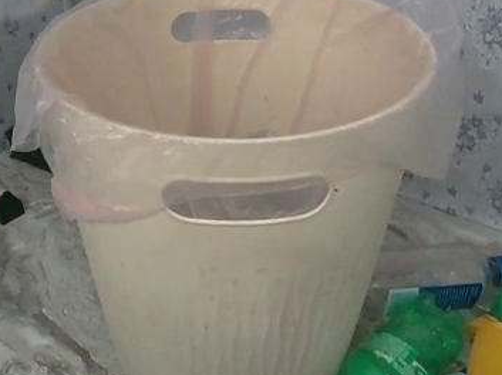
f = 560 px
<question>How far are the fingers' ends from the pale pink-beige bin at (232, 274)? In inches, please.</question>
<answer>It's 9.3 in.</answer>
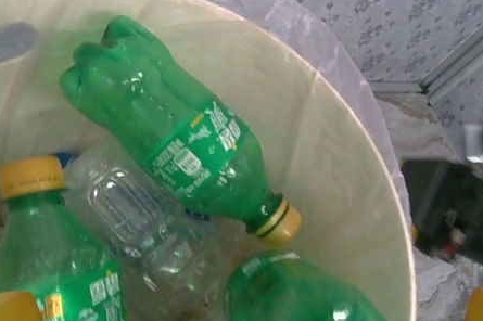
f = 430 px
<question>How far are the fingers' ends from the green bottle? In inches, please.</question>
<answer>It's 5.7 in.</answer>
